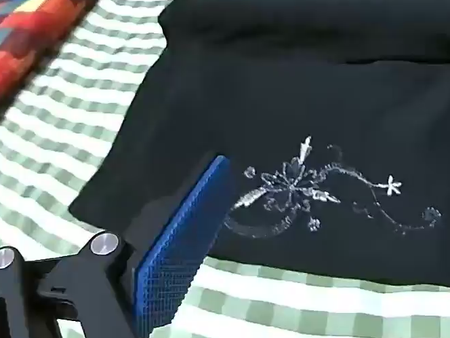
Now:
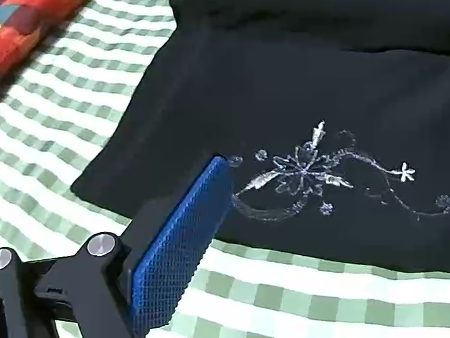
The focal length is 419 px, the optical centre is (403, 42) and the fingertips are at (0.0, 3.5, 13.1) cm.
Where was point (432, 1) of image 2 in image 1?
[421, 7]
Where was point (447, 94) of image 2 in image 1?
[438, 103]
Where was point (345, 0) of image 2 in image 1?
[331, 12]
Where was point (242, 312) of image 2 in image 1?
[235, 327]
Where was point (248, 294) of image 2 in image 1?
[240, 310]
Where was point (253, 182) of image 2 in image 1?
[242, 199]
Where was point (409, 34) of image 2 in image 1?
[399, 43]
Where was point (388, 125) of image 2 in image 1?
[379, 136]
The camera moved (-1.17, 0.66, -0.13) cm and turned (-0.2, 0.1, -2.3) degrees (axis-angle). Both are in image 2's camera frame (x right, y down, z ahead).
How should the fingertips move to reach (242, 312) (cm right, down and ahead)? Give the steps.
In image 1: (235, 327)
Lens distortion: too large to triangulate
Estimated depth ≈ 16.7 cm
Right of the camera ≈ -8.1 cm
Down from the camera ≈ 13.6 cm
Offset = (right, down, depth) - fingertips = (-8.1, 13.6, 16.7) - (0.0, 3.5, 13.1) = (-8.1, 10.1, 3.6) cm
If I closed now, would that point be between the fingertips? no
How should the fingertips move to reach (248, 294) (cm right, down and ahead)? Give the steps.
In image 1: (240, 310)
Lens distortion: too large to triangulate
Estimated depth ≈ 17.6 cm
Right of the camera ≈ -8.0 cm
Down from the camera ≈ 12.9 cm
Offset = (right, down, depth) - fingertips = (-8.0, 12.9, 17.6) - (0.0, 3.5, 13.1) = (-8.0, 9.4, 4.5) cm
If I closed now, would that point be between the fingertips? no
